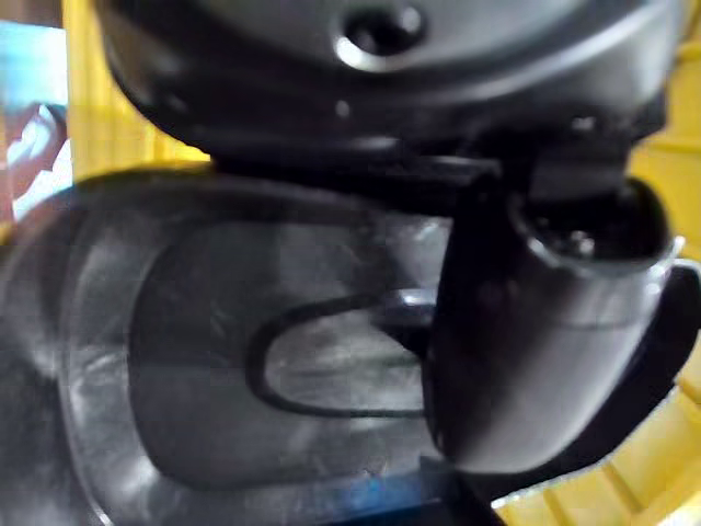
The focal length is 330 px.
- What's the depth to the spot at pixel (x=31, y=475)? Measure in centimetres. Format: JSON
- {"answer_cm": 8.4}
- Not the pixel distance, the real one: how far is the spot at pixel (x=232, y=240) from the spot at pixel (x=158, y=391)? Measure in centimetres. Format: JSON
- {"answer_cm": 5.3}
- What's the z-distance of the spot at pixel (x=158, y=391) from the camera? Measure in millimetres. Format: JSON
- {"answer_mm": 99}
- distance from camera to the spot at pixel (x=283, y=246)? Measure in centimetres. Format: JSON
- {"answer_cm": 8.9}
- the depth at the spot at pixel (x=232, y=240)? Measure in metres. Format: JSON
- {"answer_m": 0.087}
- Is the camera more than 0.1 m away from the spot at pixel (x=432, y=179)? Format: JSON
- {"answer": false}
